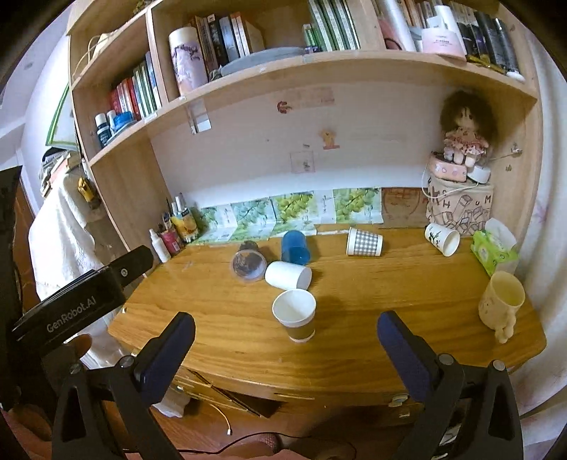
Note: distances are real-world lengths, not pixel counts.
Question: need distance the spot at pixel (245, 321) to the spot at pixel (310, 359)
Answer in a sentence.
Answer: The segment joining the spot at pixel (245, 321) and the spot at pixel (310, 359) has a length of 0.166 m.

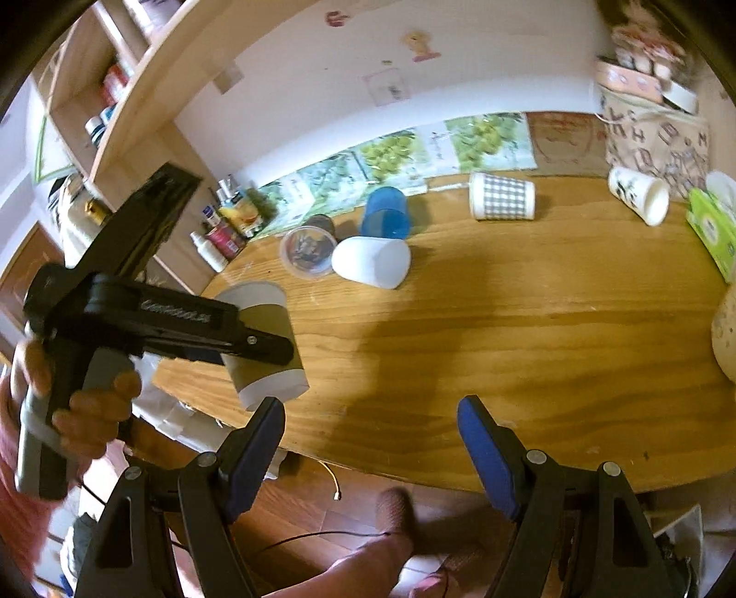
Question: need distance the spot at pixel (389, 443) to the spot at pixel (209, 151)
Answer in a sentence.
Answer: The segment joining the spot at pixel (389, 443) and the spot at pixel (209, 151) has a length of 0.806 m.

